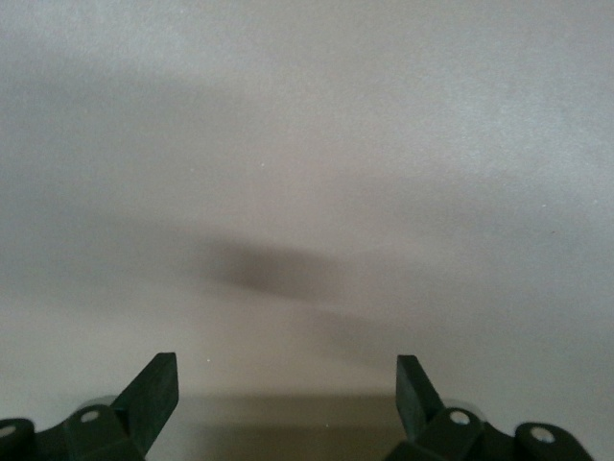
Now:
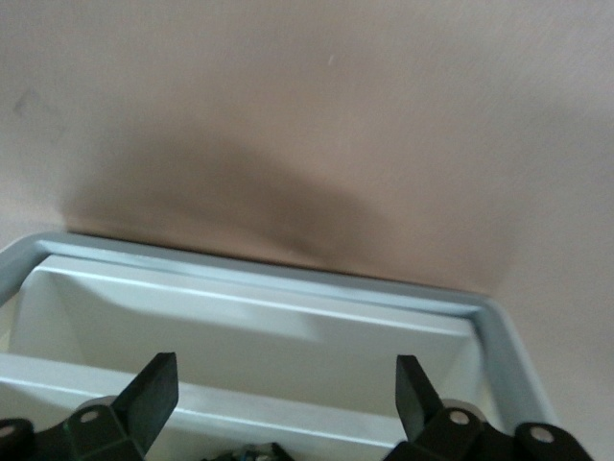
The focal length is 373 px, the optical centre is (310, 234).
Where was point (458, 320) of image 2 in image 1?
out of view
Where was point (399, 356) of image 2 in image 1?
on the gripper
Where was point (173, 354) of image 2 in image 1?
on the gripper
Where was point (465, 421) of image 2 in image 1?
on the gripper
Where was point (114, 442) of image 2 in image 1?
on the gripper
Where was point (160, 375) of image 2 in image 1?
on the gripper
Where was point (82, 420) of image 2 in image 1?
on the gripper
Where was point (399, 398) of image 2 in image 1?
on the gripper
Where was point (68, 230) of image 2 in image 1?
out of view
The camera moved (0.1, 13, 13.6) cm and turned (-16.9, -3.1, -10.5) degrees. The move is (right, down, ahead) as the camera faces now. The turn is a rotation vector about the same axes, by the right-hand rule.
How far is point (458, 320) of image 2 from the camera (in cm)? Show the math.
In image 1: out of view, so can't triangulate
Estimated depth ~ 20.9 cm
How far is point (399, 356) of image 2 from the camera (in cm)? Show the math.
In image 1: it moves with the camera, so can't triangulate
Estimated depth ~ 14.9 cm
